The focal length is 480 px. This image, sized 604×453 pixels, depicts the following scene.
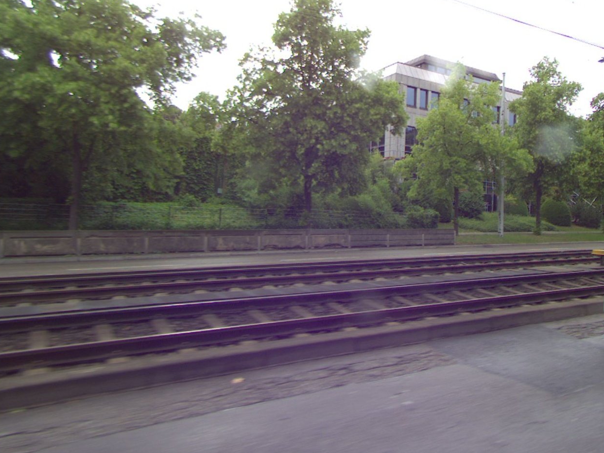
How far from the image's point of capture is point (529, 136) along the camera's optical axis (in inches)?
1114

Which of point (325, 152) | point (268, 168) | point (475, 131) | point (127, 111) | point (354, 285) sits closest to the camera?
point (354, 285)

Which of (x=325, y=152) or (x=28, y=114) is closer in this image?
(x=28, y=114)

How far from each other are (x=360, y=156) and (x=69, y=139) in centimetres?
1371

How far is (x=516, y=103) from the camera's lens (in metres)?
28.8

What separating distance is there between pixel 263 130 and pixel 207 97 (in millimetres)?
2793

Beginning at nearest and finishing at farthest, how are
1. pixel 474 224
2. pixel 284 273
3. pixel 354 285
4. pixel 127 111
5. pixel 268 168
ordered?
1. pixel 354 285
2. pixel 284 273
3. pixel 127 111
4. pixel 268 168
5. pixel 474 224

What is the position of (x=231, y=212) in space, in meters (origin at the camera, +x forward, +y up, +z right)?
(26.70, 0.78, -3.85)

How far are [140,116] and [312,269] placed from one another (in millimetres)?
8012

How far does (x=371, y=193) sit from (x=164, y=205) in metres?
12.8

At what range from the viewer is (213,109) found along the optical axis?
70.2 feet

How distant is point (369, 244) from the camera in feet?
69.2

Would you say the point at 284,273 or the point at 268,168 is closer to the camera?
the point at 284,273

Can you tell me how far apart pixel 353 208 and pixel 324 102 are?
9.24m

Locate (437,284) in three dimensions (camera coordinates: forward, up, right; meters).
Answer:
(8.71, -1.01, 2.50)

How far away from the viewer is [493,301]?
7.22m

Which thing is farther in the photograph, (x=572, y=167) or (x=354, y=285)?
(x=572, y=167)

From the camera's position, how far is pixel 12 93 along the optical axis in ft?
46.3

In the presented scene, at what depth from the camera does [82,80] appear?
49.4 feet

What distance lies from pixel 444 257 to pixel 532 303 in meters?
7.10

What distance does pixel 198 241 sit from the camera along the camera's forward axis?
1822 cm

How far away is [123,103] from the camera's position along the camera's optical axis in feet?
49.4

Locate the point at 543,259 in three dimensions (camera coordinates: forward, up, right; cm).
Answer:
(1321, -89, 683)
